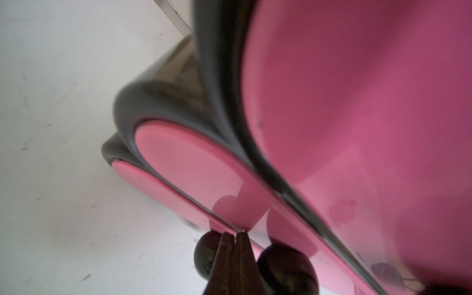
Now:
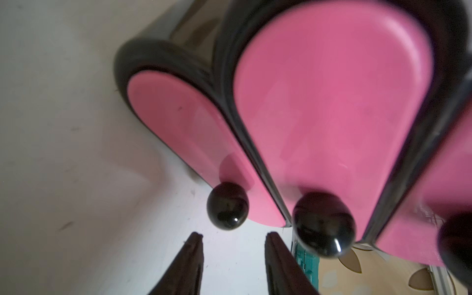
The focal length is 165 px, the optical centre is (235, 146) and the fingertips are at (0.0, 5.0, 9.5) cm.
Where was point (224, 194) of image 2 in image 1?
[208, 244]
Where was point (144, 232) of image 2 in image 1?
[147, 281]
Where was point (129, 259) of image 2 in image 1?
out of view
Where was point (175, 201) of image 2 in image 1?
[176, 251]
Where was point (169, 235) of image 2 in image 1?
[172, 284]
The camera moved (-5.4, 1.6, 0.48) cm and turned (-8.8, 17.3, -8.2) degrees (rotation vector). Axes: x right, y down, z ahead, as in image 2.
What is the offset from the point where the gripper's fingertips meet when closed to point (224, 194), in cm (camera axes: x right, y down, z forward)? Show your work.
Same point in image 1: (208, 244)
Lens distortion: small
Corrected for the turn = (208, 244) rotated by (8.8, -17.3, 8.2) degrees = (144, 212)
Disparity in x = 144 - 224 = -80 px
Pixels from centre = 144 - 235 = -91 px
Depth = (focal length × move right - pixels from centre × move ahead) / disparity = (165 × (-5.4) - (-91) × 0.48) / (-80) = (-891 - (-43.68)) / (-80) = -847.32 / (-80) = 10.6 cm
Right of the camera ≈ -0.7 cm
Down from the camera ≈ 2.9 cm
From the fingertips = (right, down, depth) - fingertips = (-0.7, 2.9, 10.6) - (0.0, 5.0, 9.5) = (-0.7, -2.1, 1.1) cm
Between the fingers? no
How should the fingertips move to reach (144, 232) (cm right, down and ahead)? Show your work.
Same point in image 1: (147, 281)
Lens distortion: small
Corrected for the turn = (147, 281) rotated by (8.8, -17.3, 8.2) degrees = (63, 252)
Disparity in x = 63 - 144 = -81 px
Pixels from centre = 63 - 235 = -172 px
Depth = (focal length × move right - pixels from centre × move ahead) / disparity = (165 × (-5.4) - (-172) × 0.48) / (-81) = (-891 - (-82.56)) / (-81) = -808.44 / (-81) = 10.0 cm
Right of the camera ≈ -5.5 cm
Down from the camera ≈ 4.9 cm
From the fingertips = (right, down, depth) - fingertips = (-5.5, 4.9, 10.0) - (0.0, 5.0, 9.5) = (-5.5, -0.1, 0.5) cm
Between the fingers? no
